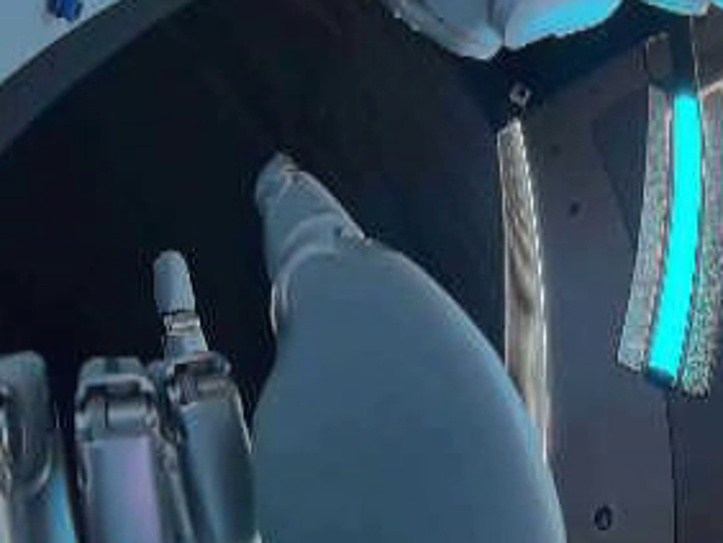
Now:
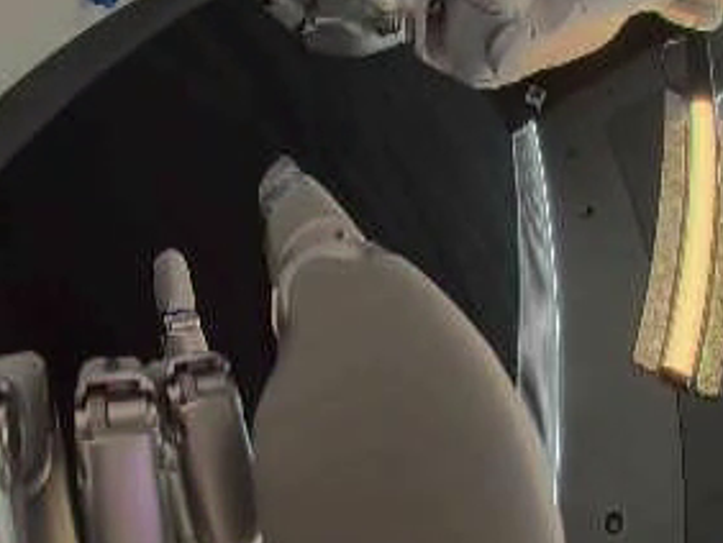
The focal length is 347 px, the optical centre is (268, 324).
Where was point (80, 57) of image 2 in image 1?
[48, 71]
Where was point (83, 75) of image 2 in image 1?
[52, 89]
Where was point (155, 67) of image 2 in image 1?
[126, 78]
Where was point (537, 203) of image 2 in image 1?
[522, 201]
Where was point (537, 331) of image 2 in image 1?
[523, 330]
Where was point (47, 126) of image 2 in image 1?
[16, 142]
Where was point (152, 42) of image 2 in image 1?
[123, 52]
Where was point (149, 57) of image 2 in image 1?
[121, 67]
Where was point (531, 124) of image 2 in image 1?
[516, 122]
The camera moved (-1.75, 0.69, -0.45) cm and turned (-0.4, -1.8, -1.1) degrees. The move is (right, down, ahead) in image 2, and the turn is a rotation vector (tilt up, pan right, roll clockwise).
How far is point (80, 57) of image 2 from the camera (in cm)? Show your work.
In image 1: (48, 71)
Lens distortion: too large to triangulate
Estimated depth ~ 27.3 cm
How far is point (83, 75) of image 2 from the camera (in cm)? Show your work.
In image 1: (52, 89)
Lens distortion: too large to triangulate
Estimated depth ~ 29.1 cm
